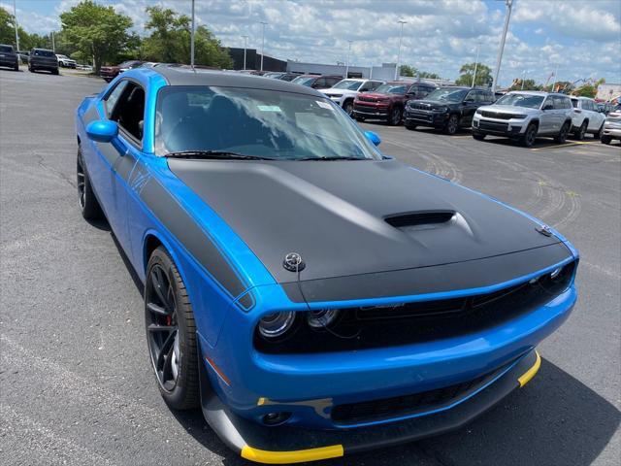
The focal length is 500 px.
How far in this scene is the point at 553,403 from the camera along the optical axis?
2.76 metres

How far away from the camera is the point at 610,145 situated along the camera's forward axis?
20344mm

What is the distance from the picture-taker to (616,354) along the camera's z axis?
3.34 m

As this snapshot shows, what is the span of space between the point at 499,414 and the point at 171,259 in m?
1.85

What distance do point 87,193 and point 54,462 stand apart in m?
3.20

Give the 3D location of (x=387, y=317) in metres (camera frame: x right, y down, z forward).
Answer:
(0.30, 0.33, 1.94)

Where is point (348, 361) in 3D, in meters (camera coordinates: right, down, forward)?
(0.14, 0.46, 1.77)

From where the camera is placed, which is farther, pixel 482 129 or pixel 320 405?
pixel 482 129

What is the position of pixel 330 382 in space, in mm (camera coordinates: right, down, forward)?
(69, 522, 1738)

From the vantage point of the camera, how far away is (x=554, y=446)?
2.42m

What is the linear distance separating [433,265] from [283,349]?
2.25 feet

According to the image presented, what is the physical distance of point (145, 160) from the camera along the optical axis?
291 cm

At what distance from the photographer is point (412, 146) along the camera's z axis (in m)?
13.8

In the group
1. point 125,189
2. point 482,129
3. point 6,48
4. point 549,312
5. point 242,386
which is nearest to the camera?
point 242,386

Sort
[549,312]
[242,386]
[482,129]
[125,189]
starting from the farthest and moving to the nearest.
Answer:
[482,129]
[125,189]
[549,312]
[242,386]

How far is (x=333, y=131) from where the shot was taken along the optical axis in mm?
3727

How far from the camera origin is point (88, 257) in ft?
13.7

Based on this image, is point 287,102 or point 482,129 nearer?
point 287,102

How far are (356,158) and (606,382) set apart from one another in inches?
82.4

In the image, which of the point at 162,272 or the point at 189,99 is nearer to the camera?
the point at 162,272

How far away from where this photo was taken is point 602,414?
107 inches

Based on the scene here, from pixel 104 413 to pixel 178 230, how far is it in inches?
38.7

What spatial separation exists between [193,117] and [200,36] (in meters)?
57.3
